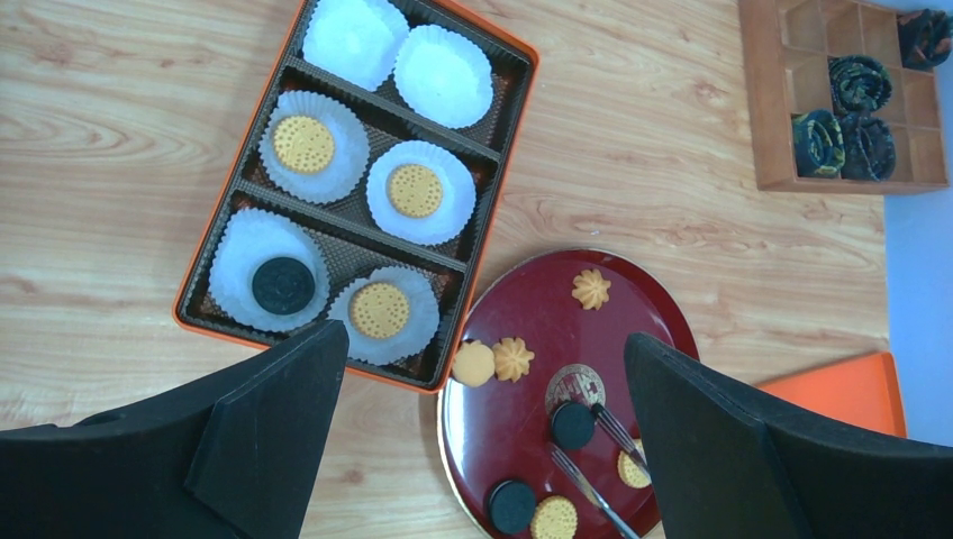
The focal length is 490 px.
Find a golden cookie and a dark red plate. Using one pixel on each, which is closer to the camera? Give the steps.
Golden cookie: at (302, 139), depth ≈ 39.2 cm
Dark red plate: at (491, 416), depth ≈ 44.7 cm
Compare the depths: 39.2 < 44.7
Closer to the camera: golden cookie
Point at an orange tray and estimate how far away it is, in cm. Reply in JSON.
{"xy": [849, 390], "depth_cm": 64.9}
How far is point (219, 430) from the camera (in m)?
0.080
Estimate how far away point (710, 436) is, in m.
0.091
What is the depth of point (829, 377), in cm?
63.6
